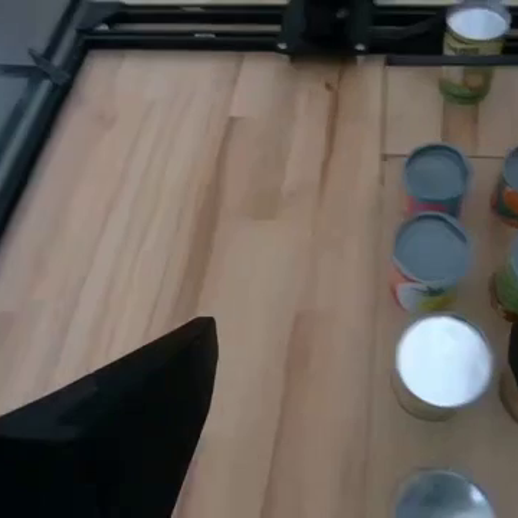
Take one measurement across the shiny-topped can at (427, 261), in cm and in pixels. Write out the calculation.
Real span ≈ 6.1 cm
Edges: (393, 261), (469, 261)
Span in pixels = 469 - 393 = 76 px
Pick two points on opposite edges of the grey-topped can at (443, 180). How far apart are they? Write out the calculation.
Real span ≈ 6.0 cm
Edges: (404, 179), (469, 181)
Span in pixels = sqrt((469 - 404)^2 + (181 - 179)^2) = 65 px
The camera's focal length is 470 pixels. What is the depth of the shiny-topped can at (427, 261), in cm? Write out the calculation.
Depth = focal length * real span / span in pixels = 470 * 6.1 / 76 = 37.7 cm
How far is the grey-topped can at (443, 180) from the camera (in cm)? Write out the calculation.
Depth = focal length * real span / span in pixels = 470 * 6.0 / 65 = 43.4 cm
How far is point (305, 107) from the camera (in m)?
0.621
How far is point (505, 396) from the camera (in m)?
0.398
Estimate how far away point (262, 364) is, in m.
0.484
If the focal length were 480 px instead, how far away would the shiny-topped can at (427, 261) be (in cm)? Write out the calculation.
Depth = focal length * real span / span in pixels = 480 * 6.1 / 76 = 38.5 cm
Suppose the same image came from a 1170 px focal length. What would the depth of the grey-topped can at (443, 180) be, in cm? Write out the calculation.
Depth = focal length * real span / span in pixels = 1170 * 6.0 / 65 = 108.0 cm
